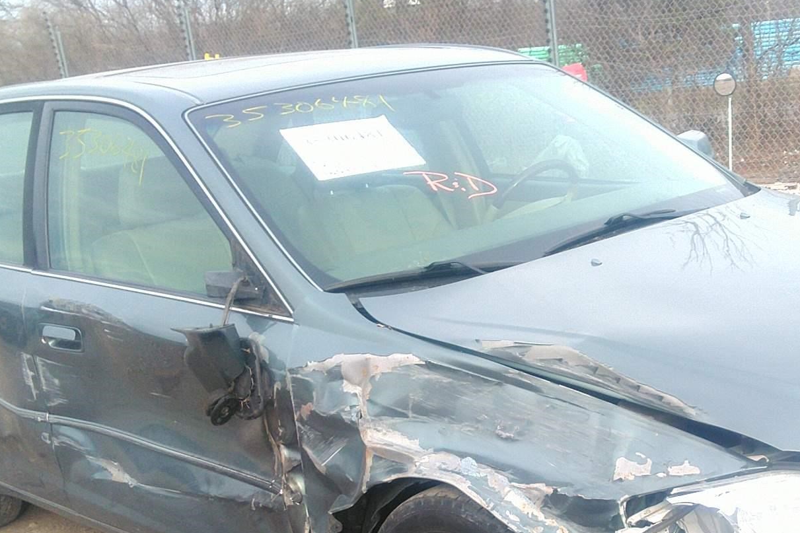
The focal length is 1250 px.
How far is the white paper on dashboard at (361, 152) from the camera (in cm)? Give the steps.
Endpoints: (281, 129), (424, 164)
Real span ≈ 39.0 cm
Span in the image = √((424 − 281)² + (164 − 129)²) = 147 px
Depth = focal length × real span / span in the image = 1250 × 39.0 / 147 = 331.6 cm
